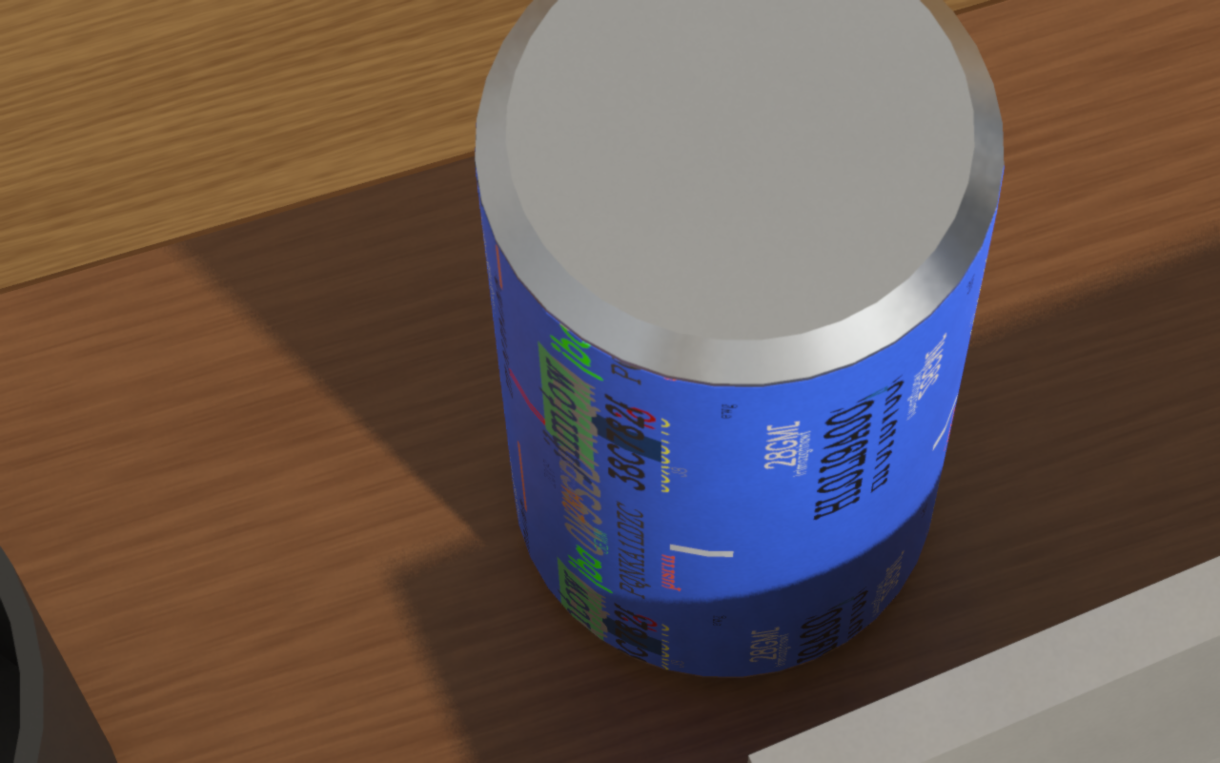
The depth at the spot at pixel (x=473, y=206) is 531 mm.
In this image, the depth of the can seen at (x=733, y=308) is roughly 389 mm.
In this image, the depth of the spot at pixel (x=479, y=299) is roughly 524 mm.
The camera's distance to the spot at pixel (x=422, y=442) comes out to 515 mm.
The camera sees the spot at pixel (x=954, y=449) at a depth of 513 mm.
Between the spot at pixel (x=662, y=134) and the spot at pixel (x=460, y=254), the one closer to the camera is the spot at pixel (x=662, y=134).
